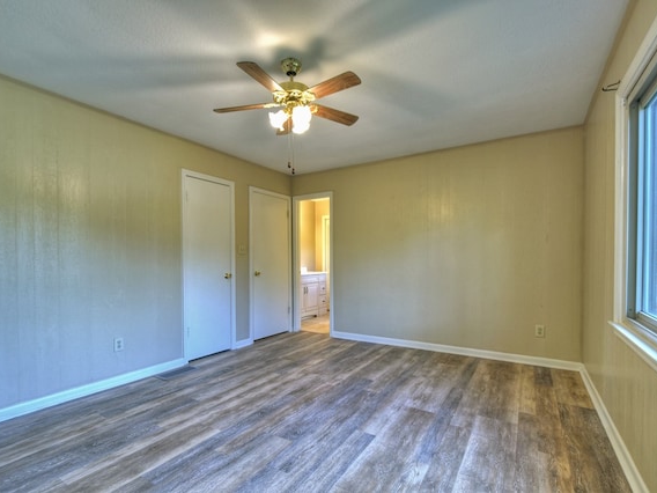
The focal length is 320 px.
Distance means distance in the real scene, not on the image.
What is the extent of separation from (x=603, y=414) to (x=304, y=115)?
291 centimetres

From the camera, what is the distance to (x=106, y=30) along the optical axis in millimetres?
1866

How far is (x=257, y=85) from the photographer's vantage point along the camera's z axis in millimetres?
2418

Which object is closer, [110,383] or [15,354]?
[15,354]

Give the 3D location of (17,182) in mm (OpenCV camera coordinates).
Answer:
(-2337, -484, 2443)

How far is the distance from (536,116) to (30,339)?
4688 millimetres

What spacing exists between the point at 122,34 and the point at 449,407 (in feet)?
11.0

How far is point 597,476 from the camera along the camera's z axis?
1.70 metres

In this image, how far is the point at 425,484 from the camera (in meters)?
1.67

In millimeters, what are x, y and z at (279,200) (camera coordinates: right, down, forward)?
(-758, -709, 5003)

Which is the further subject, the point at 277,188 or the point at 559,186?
the point at 277,188

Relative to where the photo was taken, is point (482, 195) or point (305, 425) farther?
point (482, 195)

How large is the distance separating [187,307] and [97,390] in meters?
1.08

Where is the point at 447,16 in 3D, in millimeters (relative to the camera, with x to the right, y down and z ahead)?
(650, -1259, 1767)

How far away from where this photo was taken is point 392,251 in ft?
14.2

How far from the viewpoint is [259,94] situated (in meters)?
2.56

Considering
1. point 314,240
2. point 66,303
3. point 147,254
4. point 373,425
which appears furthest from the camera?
point 314,240

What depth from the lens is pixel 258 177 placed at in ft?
15.1

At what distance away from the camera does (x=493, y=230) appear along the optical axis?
144 inches

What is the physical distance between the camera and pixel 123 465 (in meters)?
1.84

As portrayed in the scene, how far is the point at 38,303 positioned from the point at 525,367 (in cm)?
448

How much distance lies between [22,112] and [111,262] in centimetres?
131

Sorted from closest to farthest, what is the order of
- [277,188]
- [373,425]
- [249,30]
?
[249,30], [373,425], [277,188]
